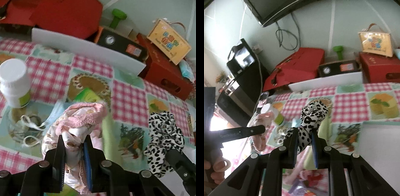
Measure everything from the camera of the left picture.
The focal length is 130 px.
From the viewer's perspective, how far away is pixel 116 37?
0.376m

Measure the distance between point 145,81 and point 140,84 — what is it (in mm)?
42

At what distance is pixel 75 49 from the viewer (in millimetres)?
395

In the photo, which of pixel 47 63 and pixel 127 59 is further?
pixel 127 59

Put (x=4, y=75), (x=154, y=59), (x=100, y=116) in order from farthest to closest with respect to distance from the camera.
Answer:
(x=154, y=59) > (x=4, y=75) > (x=100, y=116)

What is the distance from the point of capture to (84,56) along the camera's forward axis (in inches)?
14.86

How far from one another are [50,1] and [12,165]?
16.45 inches

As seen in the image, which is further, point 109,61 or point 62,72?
point 109,61

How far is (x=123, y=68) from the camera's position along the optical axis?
450mm

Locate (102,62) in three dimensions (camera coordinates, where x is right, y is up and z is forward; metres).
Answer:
(0.019, 0.117, 0.432)

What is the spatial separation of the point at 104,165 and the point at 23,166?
18.9cm

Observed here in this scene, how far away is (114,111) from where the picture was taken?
323 mm

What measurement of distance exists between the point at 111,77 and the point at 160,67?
26.1 centimetres

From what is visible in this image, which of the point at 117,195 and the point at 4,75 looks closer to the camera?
the point at 117,195

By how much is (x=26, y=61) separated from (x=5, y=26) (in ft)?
1.076

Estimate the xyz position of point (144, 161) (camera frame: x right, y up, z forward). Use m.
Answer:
(0.122, -0.151, 0.283)

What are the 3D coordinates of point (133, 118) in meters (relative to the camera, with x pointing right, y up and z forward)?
(0.093, -0.051, 0.336)

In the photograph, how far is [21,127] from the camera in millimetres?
218

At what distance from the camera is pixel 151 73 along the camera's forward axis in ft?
1.640

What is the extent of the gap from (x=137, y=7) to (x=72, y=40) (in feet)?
1.357

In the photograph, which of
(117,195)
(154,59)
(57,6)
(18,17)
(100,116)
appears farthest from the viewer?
(154,59)

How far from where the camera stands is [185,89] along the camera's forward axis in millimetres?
567

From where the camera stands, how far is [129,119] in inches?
12.96
